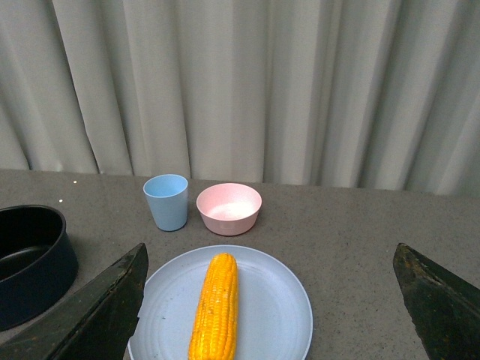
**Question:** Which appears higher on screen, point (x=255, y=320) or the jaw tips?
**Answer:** the jaw tips

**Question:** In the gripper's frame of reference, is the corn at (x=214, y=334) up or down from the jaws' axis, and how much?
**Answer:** 9.0 in down

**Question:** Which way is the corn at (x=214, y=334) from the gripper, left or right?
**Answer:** left

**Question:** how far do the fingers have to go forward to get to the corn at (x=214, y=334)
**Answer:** 4.7 in

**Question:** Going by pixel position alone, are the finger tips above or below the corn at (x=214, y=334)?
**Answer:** above

